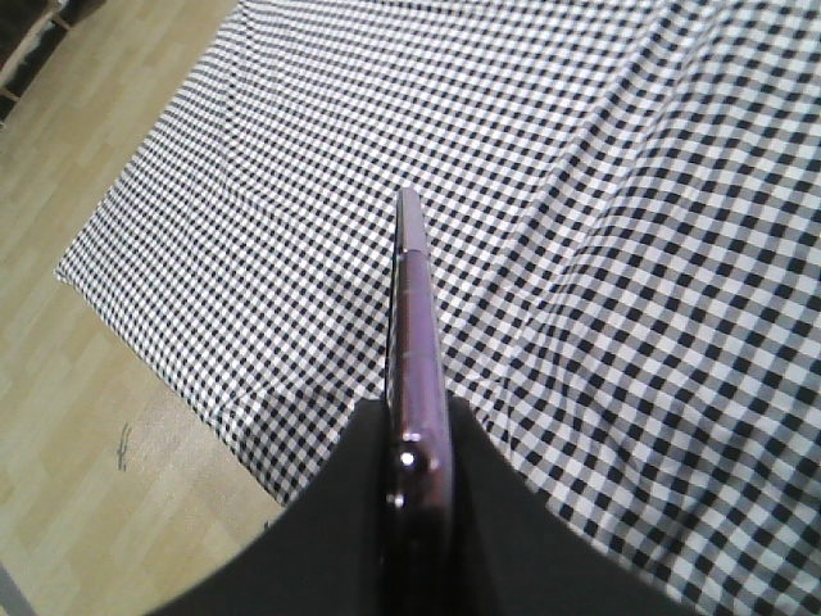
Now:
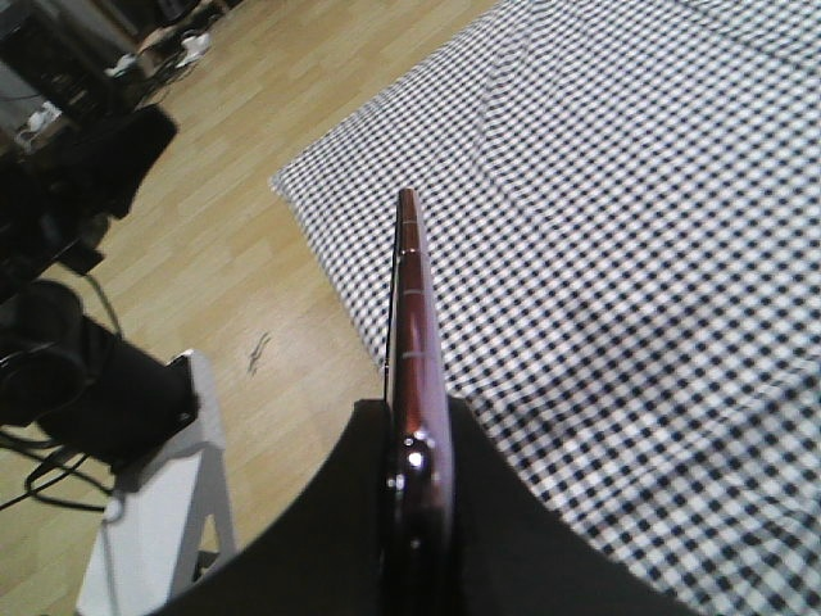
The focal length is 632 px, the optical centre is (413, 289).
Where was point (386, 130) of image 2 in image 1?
[144, 184]
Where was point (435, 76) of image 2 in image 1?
[176, 119]
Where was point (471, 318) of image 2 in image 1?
[252, 328]
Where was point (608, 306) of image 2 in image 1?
[359, 271]
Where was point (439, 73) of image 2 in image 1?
[178, 115]
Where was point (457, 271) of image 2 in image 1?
[231, 290]
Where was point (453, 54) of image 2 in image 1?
[186, 93]
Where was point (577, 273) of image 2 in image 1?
[330, 253]
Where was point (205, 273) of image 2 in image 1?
[50, 390]
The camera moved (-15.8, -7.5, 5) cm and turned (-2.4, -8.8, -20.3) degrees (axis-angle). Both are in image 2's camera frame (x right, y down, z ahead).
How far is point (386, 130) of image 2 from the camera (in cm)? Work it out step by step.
Match in image 1: (144, 184)
Lens distortion: small
With the camera's turn undone = (144, 184) rotated by (2.4, 8.8, 20.3) degrees = (303, 95)
Shift in x = 303 - 386 = -83 px
Pixels from centre = 303 - 413 = -110 px
Depth = (focal length * move right - pixels from centre * move ahead) / shift = (632 * (-15.8) - (-110) * 5) / (-83) = (-9985.6 - (-550)) / (-83) = -9435.6 / (-83) = 113.7 cm
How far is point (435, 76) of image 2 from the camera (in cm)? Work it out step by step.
Match in image 1: (176, 119)
Lens distortion: small
With the camera's turn undone = (176, 119) rotated by (2.4, 8.8, 20.3) degrees = (352, 44)
Shift in x = 352 - 435 = -83 px
Pixels from centre = 352 - 413 = -61 px
Depth = (focal length * move right - pixels from centre * move ahead) / shift = (632 * (-15.8) - (-61) * 5) / (-83) = (-9985.6 - (-305)) / (-83) = -9680.6 / (-83) = 116.6 cm
